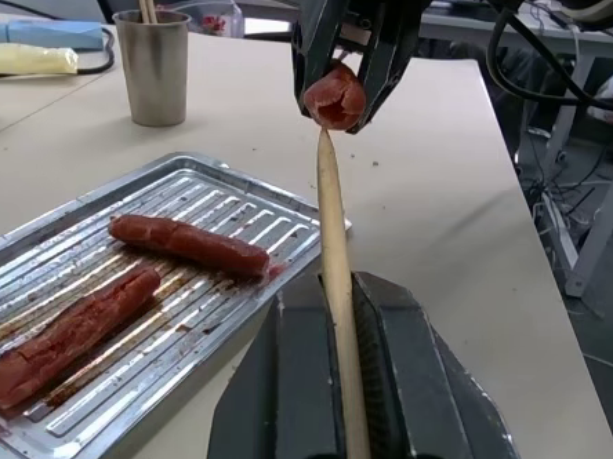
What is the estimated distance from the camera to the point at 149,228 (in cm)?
30.8

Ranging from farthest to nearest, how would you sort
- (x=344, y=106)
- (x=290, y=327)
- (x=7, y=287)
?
(x=7, y=287) > (x=344, y=106) > (x=290, y=327)

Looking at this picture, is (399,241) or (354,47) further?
(399,241)

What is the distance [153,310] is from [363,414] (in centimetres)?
21.6

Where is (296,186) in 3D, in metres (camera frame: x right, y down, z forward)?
(-0.008, -0.032, 0.410)

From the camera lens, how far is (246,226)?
0.347 metres

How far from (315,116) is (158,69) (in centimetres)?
35.3

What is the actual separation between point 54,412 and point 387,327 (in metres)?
0.185

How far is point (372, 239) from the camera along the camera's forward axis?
0.351 m

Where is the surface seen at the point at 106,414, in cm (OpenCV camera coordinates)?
(-8.0, 7.4, 21.1)

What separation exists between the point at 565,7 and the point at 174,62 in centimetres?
31.4

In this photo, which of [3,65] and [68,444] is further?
[3,65]

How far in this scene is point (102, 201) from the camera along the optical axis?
13.71 inches

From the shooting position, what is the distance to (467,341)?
274 millimetres

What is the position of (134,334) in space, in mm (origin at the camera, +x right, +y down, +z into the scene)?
(-82, 50, 254)

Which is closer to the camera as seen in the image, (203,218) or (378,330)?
(378,330)

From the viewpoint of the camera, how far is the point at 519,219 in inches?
15.52

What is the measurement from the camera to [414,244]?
1.151ft

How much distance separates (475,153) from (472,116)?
0.115 meters

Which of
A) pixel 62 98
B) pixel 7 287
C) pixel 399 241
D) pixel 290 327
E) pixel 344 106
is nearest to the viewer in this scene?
pixel 290 327

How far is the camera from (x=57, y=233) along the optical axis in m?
0.318

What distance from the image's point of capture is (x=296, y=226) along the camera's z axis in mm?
352

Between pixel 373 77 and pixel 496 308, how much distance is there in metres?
0.164
